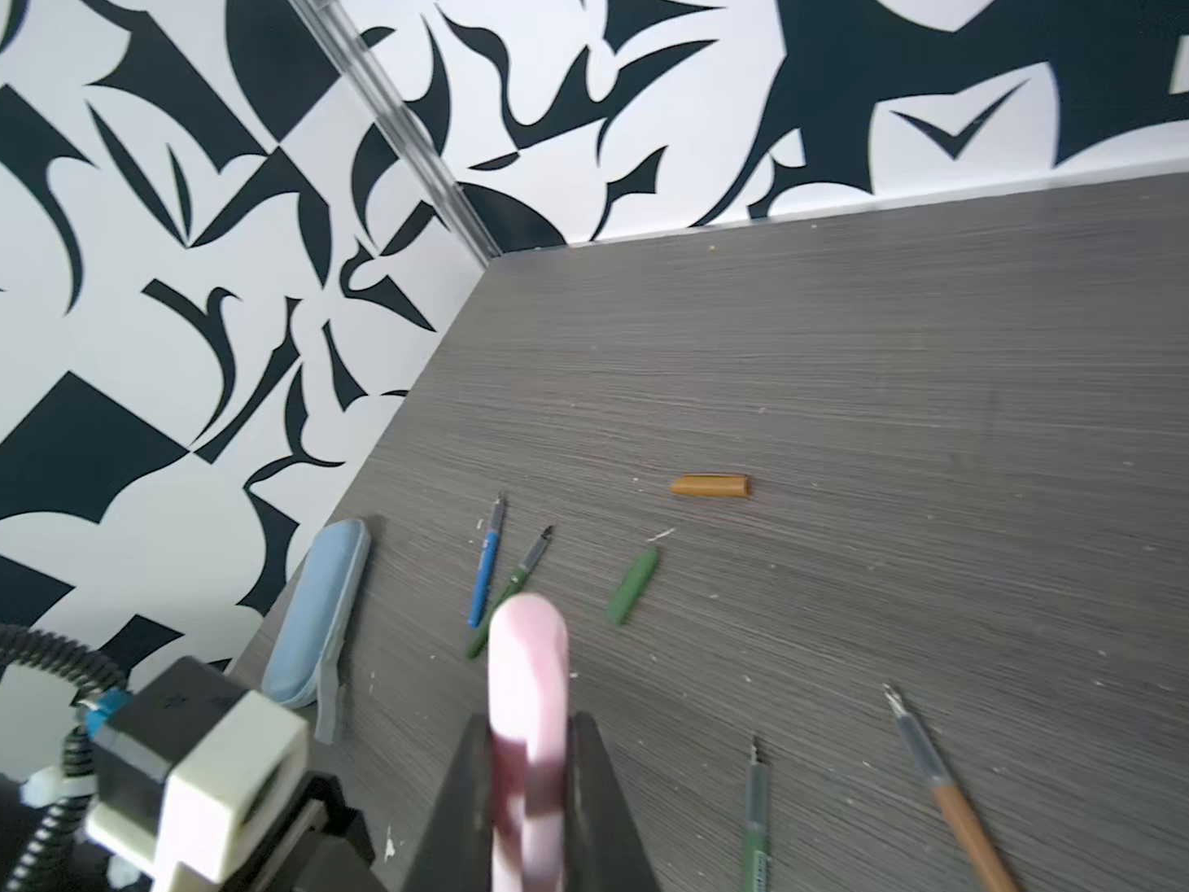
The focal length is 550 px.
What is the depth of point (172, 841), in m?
0.144
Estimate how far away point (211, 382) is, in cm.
63.5
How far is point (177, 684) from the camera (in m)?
0.160
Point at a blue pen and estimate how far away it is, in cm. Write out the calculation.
Position in the image: (495, 526)
Edges: (473, 626), (501, 495)
Apparent size = √((501 - 473)² + (626 - 495)²) = 134 px
True size ≈ 11.7 cm
Distance from the camera = focal length × true size / apparent size = 550 × 11.7 / 134 = 48.0 cm
